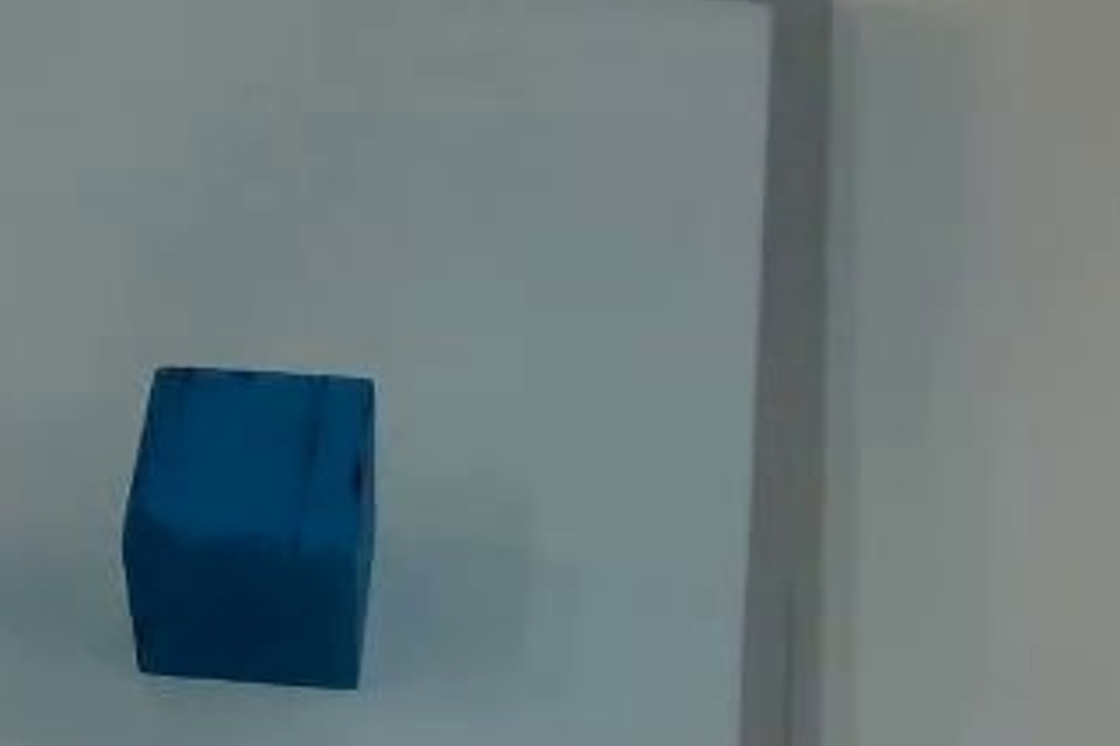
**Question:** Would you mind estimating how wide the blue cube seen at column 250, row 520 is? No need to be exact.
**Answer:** Looks like 0.05 m.

